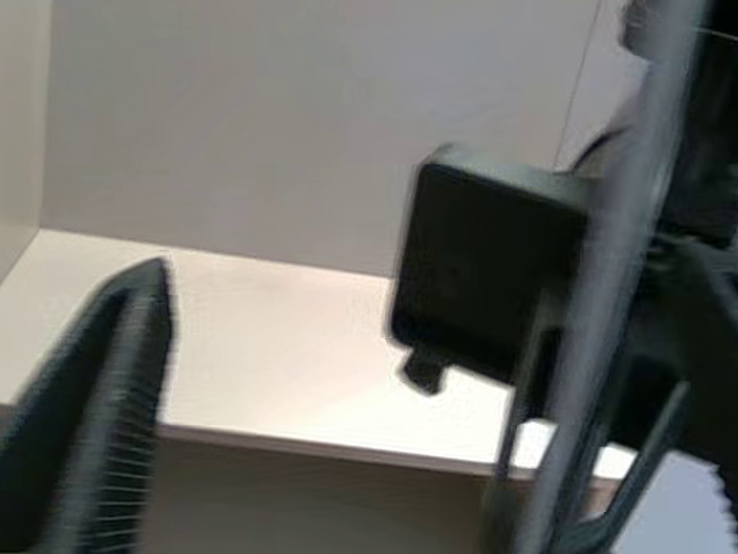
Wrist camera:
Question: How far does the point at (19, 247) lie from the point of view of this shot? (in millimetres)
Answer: Approx. 1172 mm

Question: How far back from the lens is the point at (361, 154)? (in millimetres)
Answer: Approx. 1297 mm

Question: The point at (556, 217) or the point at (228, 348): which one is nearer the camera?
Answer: The point at (556, 217)

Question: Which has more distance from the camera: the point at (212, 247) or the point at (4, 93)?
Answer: The point at (212, 247)

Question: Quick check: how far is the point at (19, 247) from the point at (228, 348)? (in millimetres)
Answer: Approx. 331 mm

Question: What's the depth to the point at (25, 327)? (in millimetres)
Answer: Approx. 1030 mm

